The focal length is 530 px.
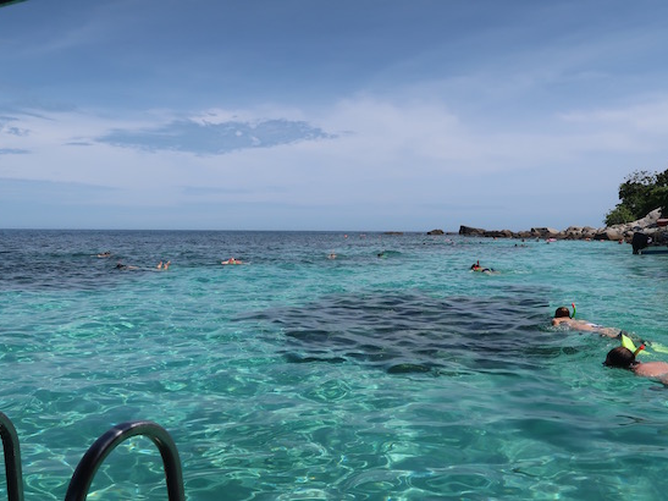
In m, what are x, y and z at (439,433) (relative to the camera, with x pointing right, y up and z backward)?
(1.20, -2.09, -6.04)

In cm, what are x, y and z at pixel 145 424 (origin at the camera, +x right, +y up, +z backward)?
(-74, -68, -209)

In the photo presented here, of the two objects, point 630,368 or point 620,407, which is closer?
point 620,407

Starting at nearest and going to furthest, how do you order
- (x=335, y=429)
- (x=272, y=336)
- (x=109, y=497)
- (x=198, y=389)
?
1. (x=109, y=497)
2. (x=335, y=429)
3. (x=198, y=389)
4. (x=272, y=336)

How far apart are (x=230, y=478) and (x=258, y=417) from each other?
1.57m

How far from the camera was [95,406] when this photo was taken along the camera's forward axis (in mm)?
7072

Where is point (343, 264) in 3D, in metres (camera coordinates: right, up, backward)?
(0.63, -0.91, -33.96)

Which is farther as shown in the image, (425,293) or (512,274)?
(512,274)

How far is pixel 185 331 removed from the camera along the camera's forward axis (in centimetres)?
1192

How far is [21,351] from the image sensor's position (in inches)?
397

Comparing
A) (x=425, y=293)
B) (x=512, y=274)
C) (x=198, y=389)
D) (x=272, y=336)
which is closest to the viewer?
(x=198, y=389)

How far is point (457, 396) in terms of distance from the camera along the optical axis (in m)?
7.21

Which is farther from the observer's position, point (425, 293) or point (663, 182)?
point (663, 182)

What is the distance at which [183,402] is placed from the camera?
23.7 feet

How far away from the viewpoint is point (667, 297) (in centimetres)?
1703

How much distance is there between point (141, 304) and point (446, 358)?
34.1 ft

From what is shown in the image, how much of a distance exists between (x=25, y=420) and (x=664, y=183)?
8477cm

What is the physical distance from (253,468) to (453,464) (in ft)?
6.55

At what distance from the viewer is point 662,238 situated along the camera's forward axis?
48.2 m

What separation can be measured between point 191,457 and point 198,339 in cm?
584

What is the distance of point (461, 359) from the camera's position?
30.0ft

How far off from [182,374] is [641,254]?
139 ft

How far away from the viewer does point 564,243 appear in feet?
217
